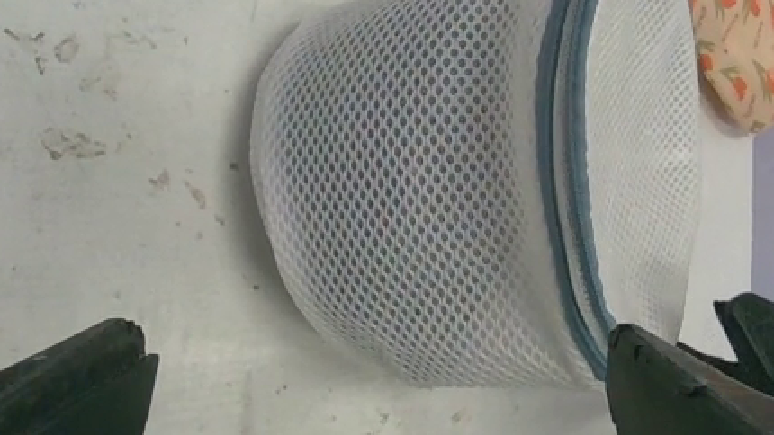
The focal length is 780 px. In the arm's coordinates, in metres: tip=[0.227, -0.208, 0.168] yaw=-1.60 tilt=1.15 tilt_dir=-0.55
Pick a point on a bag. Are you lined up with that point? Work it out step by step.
Bag: pixel (476, 173)
Spot straight below the gripper: (32, 305)
Gap right in the image ~ 0.087 m
Gap up in the image ~ 0.044 m
Image right, in the arm's axes = (cos(yaw), sin(yaw)) = (cos(-1.60), sin(-1.60)) = (-0.029, -1.000)
Image up, in the arm's axes = (-sin(yaw), cos(yaw)) = (1.000, -0.029)
Move = gap right * image right + gap up * image up = 0.087 * (-0.029, -1.000) + 0.044 * (1.000, -0.029) = (0.041, -0.088) m
Target = tip + move = (0.227, -0.208) + (0.041, -0.088) = (0.268, -0.296) m
Distance to move = sqrt(0.041**2 + (-0.088)**2) = 0.097 m
Lined up (within 0.02 m)? 0.097 >= 0.02, so no
